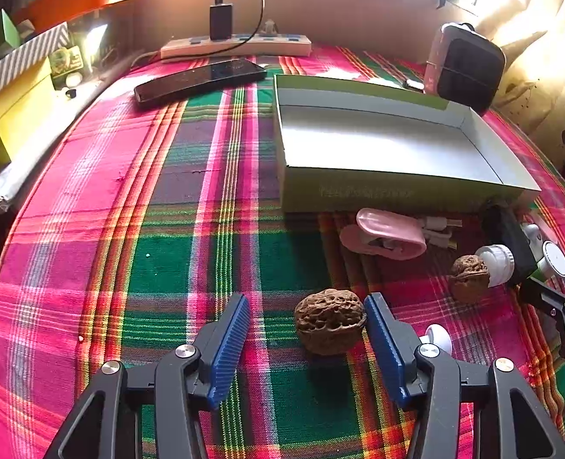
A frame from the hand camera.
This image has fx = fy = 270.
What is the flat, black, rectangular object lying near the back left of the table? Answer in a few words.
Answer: A black phone
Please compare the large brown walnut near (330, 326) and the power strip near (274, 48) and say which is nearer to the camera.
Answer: The large brown walnut.
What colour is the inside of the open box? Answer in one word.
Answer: White
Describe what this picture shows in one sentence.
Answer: A gripper with blue-padded fingers is positioned around a walnut on a plaid tablecloth, with an open box, a phone, a power strip and various small items nearby.
